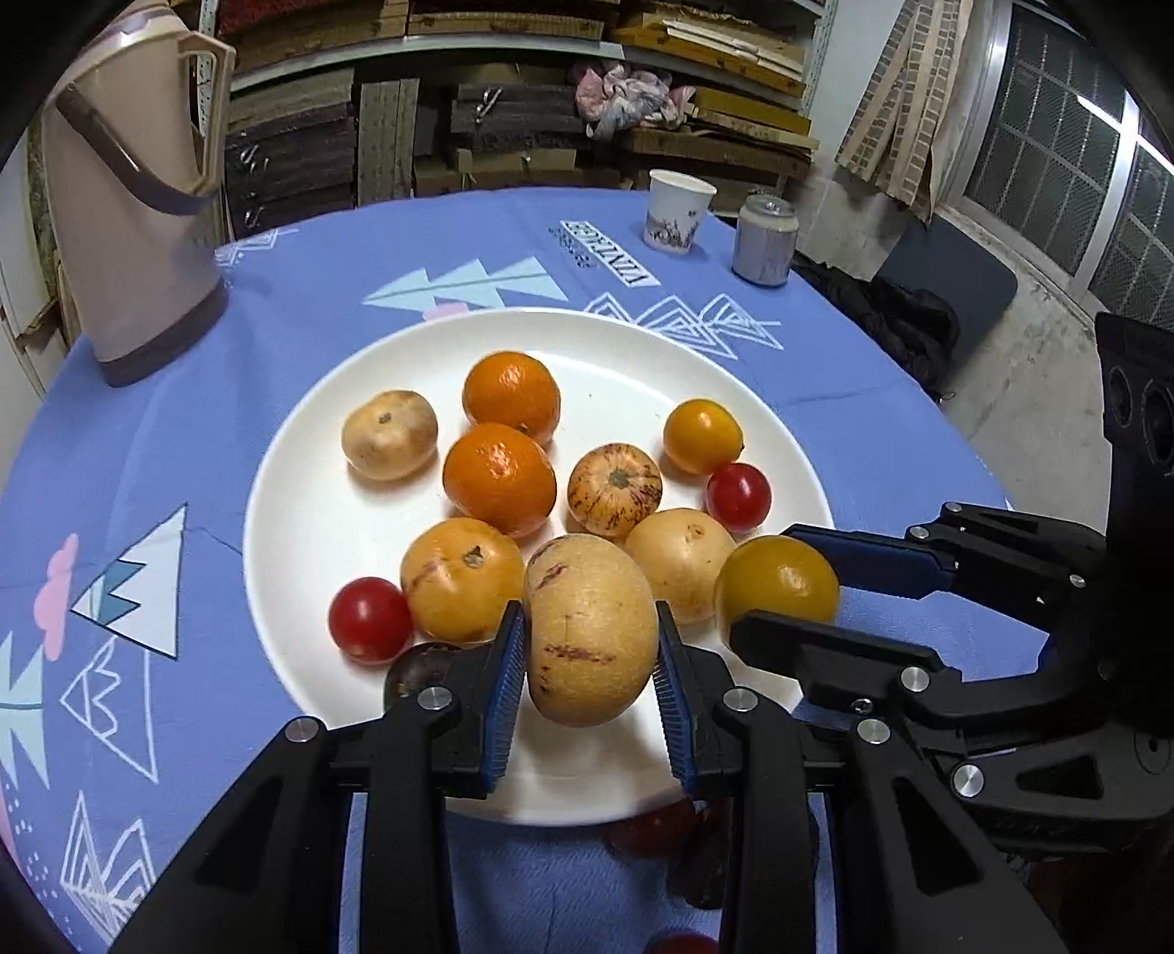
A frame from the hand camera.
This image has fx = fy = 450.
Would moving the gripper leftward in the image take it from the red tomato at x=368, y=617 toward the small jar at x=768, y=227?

No.

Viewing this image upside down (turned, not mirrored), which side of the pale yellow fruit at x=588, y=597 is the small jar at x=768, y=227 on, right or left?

Left.

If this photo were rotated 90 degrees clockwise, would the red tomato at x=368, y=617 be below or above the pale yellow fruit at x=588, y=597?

Above.

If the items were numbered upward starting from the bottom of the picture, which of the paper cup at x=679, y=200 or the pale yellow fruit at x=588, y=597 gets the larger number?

The paper cup.

